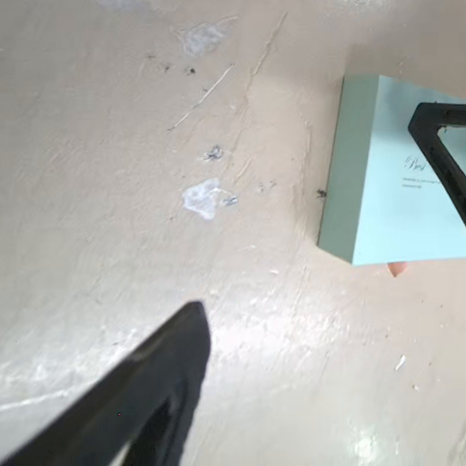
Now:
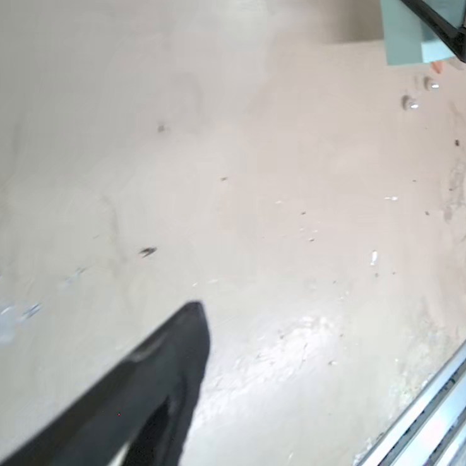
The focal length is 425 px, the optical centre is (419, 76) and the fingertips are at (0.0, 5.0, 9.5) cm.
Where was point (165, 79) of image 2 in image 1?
[381, 43]
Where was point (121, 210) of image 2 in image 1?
[316, 146]
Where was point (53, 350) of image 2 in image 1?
[231, 246]
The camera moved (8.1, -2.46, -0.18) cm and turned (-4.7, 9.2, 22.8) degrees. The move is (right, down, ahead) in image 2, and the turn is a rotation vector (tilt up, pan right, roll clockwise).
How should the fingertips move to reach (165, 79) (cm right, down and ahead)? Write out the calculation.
Same point in image 1: (381, 43)
Lens distortion: small
Corrected for the turn = (381, 43) rotated by (4.7, -9.2, -22.8) degrees = (294, 39)
Parallax in x = 294 - 165 = 129 px
Pixels from centre = 294 - 419 = -125 px
Depth = (focal length × move right - pixels from centre × move ahead) / parallax = (425 × 8.1 - (-125) × (-0.18)) / 129 = (3442.5 - 22.5) / 129 = 3420 / 129 = 26.5 cm
Right of the camera = (x - centre x) × depth / focal length = (165 - 419) × 26.5 / 425 = -15.8 cm
Down from the camera = (y - centre y) × depth / focal length = (79 - 76) × 26.5 / 425 = 0.2 cm
From the fingertips = (right, down, depth) - fingertips = (-15.8, 0.2, 26.5) - (0.0, 5.0, 9.5) = (-15.8, -4.8, 17.0) cm
Between the fingers? no
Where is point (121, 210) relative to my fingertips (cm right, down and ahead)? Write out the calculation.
Same point in image 1: (316, 146)
Lens distortion: small
Corrected for the turn = (316, 146) rotated by (4.7, -9.2, -22.8) degrees = (274, 163)
Parallax in x = 274 - 121 = 153 px
Pixels from centre = 274 - 419 = -145 px
Depth = (focal length × move right - pixels from centre × move ahead) / parallax = (425 × 8.1 - (-145) × (-0.18)) / 153 = (3442.5 - 26.1) / 153 = 3416.4 / 153 = 22.3 cm
Right of the camera ≈ -15.6 cm
Down from the camera ≈ 6.6 cm
From the fingertips = (right, down, depth) - fingertips = (-15.6, 6.6, 22.3) - (0.0, 5.0, 9.5) = (-15.6, 1.6, 12.8) cm
Between the fingers? no
